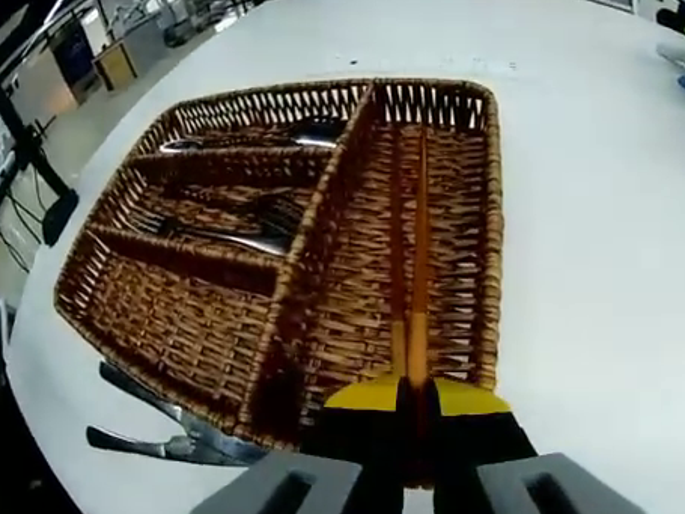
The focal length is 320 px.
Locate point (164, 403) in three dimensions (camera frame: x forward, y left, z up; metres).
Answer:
(0.185, 0.132, -0.102)

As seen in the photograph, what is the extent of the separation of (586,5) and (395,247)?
89.3cm

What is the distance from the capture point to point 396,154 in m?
0.24

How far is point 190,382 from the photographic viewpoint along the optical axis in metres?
0.19

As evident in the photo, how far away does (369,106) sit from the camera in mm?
227

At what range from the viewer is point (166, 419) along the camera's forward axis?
18.0 cm

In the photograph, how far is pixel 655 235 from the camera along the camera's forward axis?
15.2cm

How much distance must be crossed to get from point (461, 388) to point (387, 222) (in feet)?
0.43

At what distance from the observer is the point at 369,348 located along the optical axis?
170mm

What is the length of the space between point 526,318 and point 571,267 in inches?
1.95

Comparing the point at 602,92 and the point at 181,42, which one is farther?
the point at 181,42

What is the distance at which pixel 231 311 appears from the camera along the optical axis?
0.668 feet

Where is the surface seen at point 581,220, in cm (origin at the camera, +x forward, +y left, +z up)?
(17.7, -16.6, 2.5)

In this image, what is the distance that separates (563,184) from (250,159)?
9.50 inches

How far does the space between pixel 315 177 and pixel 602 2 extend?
265.8 cm

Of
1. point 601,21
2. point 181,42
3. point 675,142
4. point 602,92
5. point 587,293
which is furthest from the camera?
point 181,42

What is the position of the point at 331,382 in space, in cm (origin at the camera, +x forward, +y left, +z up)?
(16.6, 0.8, -6.8)

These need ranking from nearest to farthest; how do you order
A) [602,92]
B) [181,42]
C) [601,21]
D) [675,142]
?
1. [675,142]
2. [602,92]
3. [601,21]
4. [181,42]

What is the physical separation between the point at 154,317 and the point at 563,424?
28.5 centimetres

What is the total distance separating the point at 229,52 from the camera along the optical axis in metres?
0.52

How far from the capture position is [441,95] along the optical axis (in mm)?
219

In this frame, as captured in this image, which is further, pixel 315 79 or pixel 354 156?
pixel 315 79

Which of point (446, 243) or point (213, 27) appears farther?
point (213, 27)
